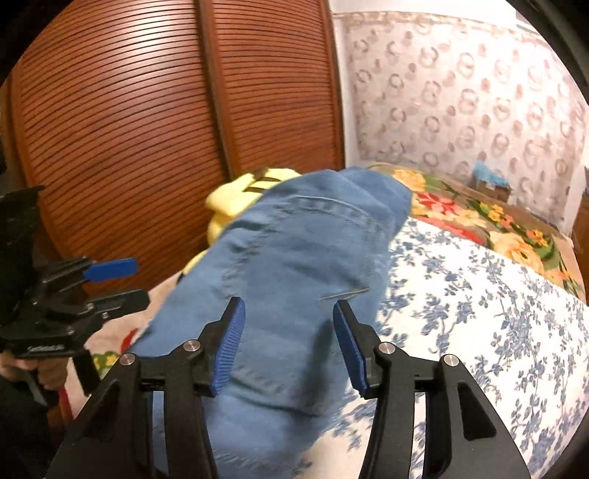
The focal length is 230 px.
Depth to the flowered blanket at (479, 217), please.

Roughly 78.3 centimetres from the viewpoint.

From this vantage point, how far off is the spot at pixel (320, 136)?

The spot at pixel (320, 136) sits about 105.4 centimetres away.

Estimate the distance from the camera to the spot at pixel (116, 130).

It's about 45.9 centimetres away.

